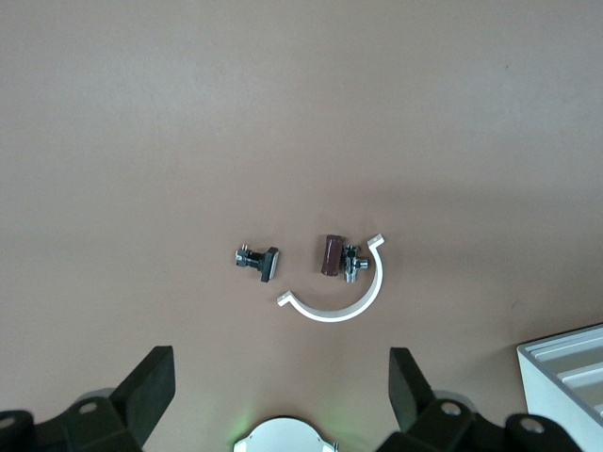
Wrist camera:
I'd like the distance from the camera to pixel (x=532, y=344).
approximately 63.3 cm

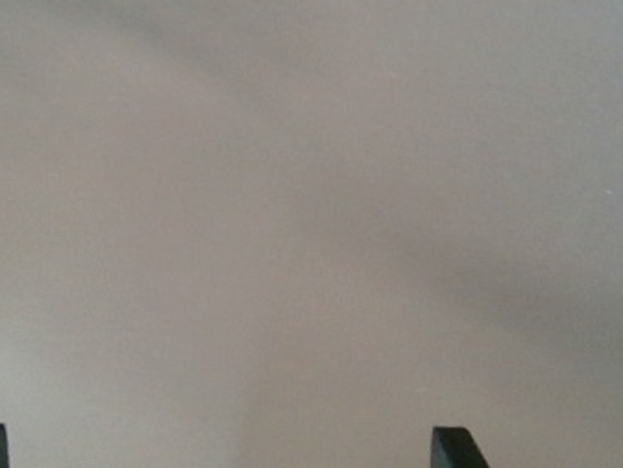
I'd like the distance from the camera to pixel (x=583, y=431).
approximately 36.7 cm

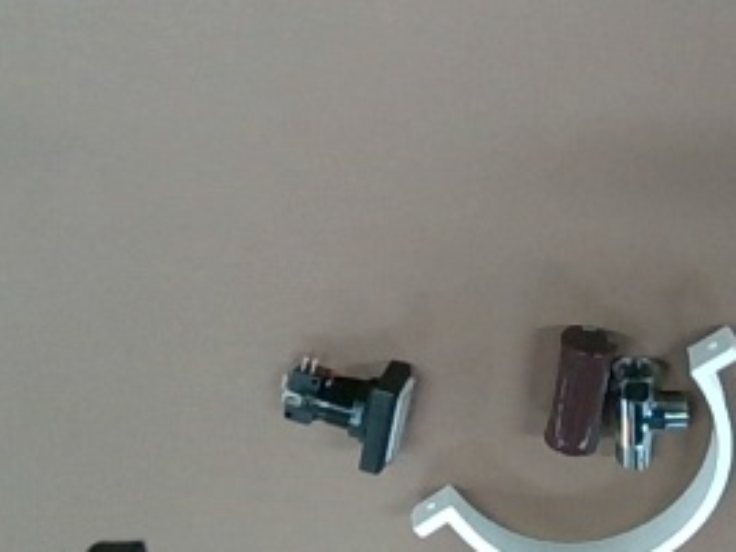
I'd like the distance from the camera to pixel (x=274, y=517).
approximately 61.2 cm

